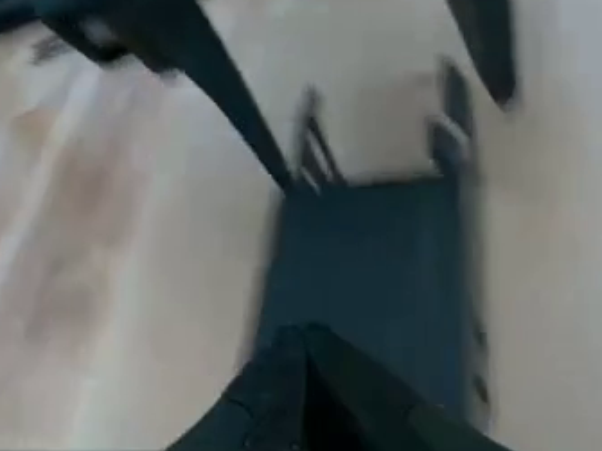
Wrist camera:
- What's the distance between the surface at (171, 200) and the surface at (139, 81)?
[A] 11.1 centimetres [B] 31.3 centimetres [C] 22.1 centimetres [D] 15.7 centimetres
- [A] 11.1 centimetres
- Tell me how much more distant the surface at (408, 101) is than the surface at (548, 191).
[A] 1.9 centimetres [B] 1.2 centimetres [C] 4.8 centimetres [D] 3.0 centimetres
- [C] 4.8 centimetres
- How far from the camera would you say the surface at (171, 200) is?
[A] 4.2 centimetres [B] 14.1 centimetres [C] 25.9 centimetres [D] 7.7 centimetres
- [C] 25.9 centimetres
